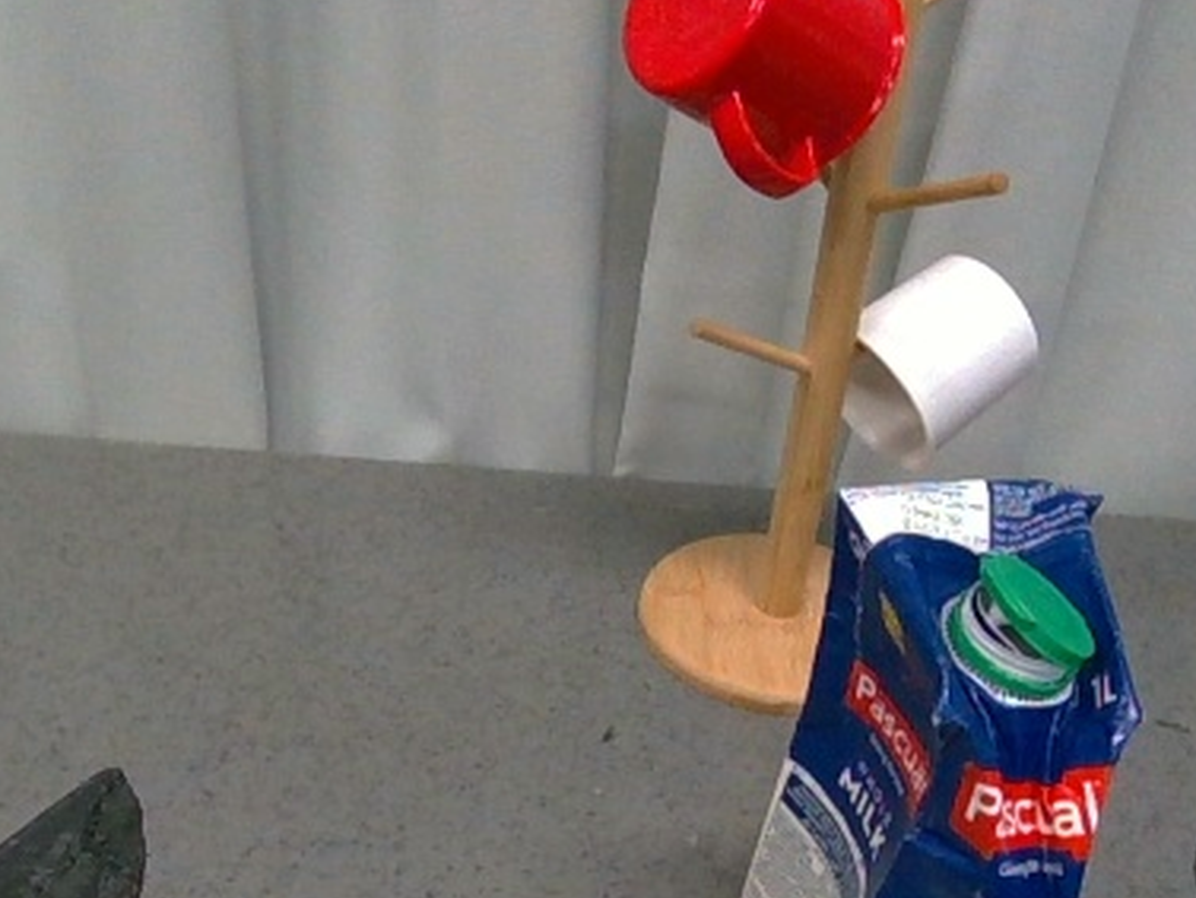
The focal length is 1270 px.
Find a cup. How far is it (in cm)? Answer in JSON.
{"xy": [943, 344], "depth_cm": 51.1}
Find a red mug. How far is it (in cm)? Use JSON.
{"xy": [769, 36], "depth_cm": 39.3}
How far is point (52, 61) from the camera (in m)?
0.610
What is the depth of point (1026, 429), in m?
0.697
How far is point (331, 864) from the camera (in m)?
0.461
